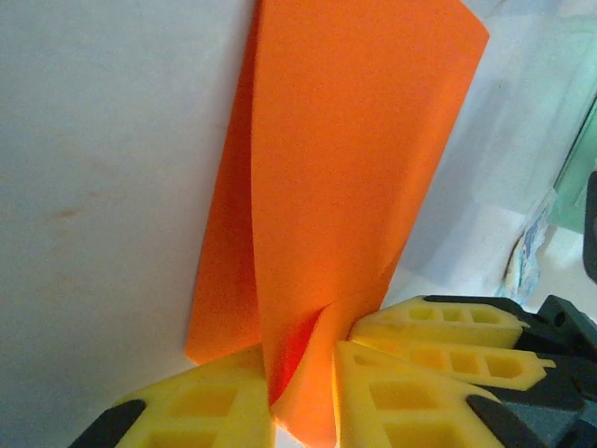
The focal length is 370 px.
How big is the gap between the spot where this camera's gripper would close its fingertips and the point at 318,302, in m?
0.02

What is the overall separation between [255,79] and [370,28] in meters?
0.04

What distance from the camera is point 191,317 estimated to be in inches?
3.10

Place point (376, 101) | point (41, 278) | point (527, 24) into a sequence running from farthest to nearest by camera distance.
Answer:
point (527, 24)
point (376, 101)
point (41, 278)

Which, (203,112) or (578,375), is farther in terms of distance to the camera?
(578,375)

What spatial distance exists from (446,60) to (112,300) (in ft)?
0.38

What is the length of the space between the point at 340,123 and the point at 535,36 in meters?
0.16

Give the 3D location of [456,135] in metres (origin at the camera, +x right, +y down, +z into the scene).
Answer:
(0.065, -0.036, 0.151)

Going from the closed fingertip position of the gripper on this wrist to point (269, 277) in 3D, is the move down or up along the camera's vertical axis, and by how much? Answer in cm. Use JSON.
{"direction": "up", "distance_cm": 2.2}

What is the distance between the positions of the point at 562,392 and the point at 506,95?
0.449 feet

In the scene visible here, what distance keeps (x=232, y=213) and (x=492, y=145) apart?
0.563 feet

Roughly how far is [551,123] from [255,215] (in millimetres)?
313

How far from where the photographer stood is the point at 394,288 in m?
0.17

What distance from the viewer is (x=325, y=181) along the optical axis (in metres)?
0.09

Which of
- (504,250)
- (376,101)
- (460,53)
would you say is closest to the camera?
(376,101)

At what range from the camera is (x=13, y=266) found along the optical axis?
50 mm

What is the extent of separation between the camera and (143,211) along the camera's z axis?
6.1cm

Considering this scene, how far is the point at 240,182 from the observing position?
7.4cm

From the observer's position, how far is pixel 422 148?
0.420 ft

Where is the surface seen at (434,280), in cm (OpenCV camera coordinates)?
(7.7, 3.3, 20.9)

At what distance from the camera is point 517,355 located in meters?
0.12

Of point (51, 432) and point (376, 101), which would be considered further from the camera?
point (376, 101)

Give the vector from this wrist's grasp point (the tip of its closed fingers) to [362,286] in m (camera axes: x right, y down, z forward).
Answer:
(0.022, -0.012, 0.041)

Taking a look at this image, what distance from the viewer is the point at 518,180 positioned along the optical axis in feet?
0.92

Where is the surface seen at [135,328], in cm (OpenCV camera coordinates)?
(-3.1, 2.0, 6.9)

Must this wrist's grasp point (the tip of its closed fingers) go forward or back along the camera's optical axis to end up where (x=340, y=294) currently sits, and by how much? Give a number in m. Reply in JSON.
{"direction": "forward", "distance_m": 0.031}

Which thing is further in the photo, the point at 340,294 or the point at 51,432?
the point at 340,294
